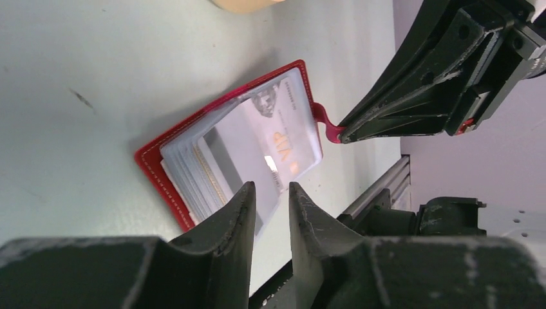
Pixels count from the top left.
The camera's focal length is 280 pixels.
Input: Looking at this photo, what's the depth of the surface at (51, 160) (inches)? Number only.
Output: 4.9
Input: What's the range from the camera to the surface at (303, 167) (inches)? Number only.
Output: 10.1
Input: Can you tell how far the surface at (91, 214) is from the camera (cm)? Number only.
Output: 13.7
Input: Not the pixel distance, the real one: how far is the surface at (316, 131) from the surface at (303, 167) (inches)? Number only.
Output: 1.4
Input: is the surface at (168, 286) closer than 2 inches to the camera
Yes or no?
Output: Yes.
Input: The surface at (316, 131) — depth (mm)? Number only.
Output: 258
